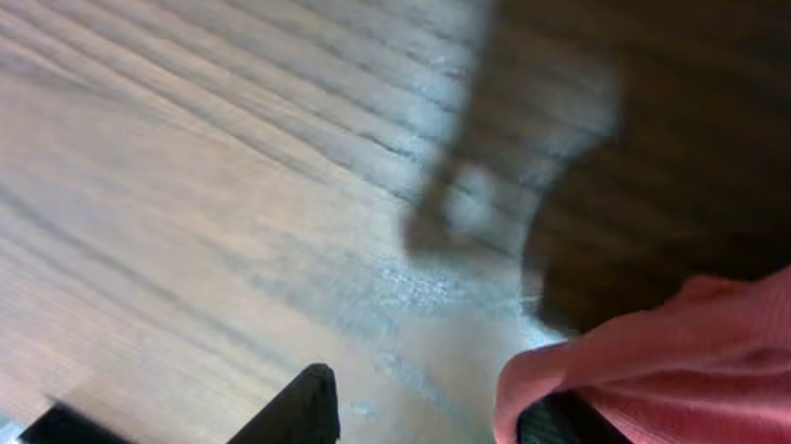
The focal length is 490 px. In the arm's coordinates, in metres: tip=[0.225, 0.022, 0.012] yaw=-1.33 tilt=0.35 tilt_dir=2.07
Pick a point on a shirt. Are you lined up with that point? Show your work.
Shirt: pixel (740, 366)
Where the gripper would land: (459, 302)
Gap right in the image ≈ 0.055 m
Gap up in the image ≈ 0.011 m (as if seen from straight overhead; perspective puts the point's pixel below the landing spot)
Image right, in the arm's axes = (cos(yaw), sin(yaw)) = (cos(-1.33), sin(-1.33)) = (0.238, -0.971)
Image up, in the arm's axes = (-sin(yaw), cos(yaw)) = (0.971, 0.238)
Move = gap right × image right + gap up × image up = 0.055 × (0.238, -0.971) + 0.011 × (0.971, 0.238) = (0.024, -0.051) m
Target = tip + move = (0.225, 0.022) + (0.024, -0.051) = (0.249, -0.029) m
Length of the move = √(0.024² + (-0.051)²) = 0.056 m
Lined up (within 0.02 m)? 0.056 ≥ 0.02, so no
